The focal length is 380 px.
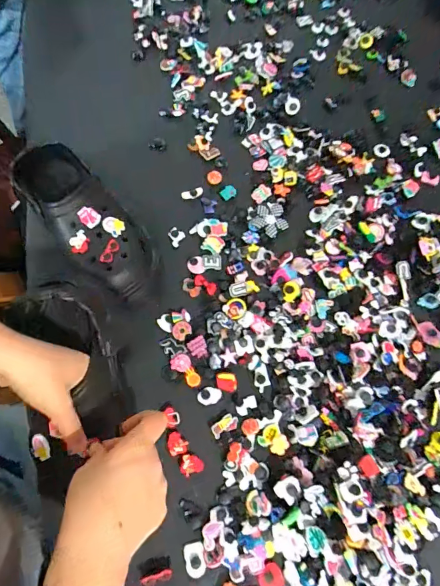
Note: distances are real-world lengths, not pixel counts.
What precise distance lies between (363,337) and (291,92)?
1.416ft

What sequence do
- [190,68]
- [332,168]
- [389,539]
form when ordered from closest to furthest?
[389,539]
[332,168]
[190,68]

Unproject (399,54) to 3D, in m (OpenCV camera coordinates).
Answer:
(0.328, -0.439, 0.705)

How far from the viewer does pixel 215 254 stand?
55.0 cm

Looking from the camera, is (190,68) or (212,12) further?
(212,12)

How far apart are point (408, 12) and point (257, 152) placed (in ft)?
1.498

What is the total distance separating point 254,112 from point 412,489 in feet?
1.930

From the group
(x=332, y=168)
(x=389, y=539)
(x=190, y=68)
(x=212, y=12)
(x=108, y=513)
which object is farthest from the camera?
(x=212, y=12)

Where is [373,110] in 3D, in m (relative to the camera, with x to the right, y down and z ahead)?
(0.260, -0.309, 0.651)

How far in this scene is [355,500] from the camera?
415mm

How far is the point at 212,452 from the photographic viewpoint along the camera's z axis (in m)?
0.455

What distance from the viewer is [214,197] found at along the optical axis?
23.07 inches

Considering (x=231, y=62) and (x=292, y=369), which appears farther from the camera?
(x=231, y=62)

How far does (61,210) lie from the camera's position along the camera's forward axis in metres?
0.468

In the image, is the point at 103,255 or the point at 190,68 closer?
the point at 103,255

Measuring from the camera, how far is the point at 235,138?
24.66 inches

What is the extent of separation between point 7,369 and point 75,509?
122 mm

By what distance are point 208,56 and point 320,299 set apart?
481 mm

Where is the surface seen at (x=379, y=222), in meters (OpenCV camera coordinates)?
(0.236, -0.105, 0.570)

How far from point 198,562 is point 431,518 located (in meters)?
0.264

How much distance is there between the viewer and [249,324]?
20.06 inches

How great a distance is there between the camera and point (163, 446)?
0.453 metres

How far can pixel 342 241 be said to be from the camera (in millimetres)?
556
